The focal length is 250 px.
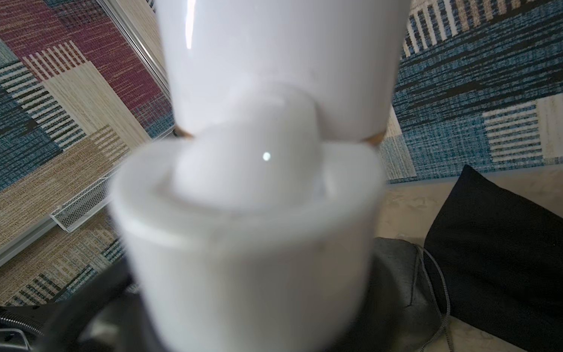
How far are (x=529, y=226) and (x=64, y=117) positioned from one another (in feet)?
3.26

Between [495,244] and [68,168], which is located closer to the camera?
[495,244]

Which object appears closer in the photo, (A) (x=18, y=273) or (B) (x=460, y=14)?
(B) (x=460, y=14)

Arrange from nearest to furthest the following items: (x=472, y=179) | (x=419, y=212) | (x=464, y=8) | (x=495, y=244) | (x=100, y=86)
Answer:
(x=495, y=244) → (x=472, y=179) → (x=464, y=8) → (x=419, y=212) → (x=100, y=86)

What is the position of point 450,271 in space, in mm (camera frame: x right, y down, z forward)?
(227, 121, 343)

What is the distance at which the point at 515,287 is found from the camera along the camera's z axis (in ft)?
0.96

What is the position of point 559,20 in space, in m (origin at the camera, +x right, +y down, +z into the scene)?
(0.394, -0.205, 0.382)

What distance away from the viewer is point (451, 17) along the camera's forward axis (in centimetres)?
43.7

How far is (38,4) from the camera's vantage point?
2.212 ft

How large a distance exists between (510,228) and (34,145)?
982mm

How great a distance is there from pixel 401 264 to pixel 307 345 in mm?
382

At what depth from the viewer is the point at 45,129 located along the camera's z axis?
654 millimetres

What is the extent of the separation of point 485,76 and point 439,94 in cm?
7.1

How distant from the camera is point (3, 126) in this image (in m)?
0.60

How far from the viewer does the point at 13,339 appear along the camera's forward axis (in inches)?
9.24

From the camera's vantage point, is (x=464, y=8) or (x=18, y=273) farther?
(x=18, y=273)

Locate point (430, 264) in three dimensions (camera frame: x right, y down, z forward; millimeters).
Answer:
(216, 121, 370)

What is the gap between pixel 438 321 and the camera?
33.5 centimetres

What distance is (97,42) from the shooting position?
2.507ft

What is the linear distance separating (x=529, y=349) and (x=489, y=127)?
1.206 feet

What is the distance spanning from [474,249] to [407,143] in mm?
312

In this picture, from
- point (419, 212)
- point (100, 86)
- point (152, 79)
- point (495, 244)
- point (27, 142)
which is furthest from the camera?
point (152, 79)

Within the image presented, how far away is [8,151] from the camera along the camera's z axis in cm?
59.6
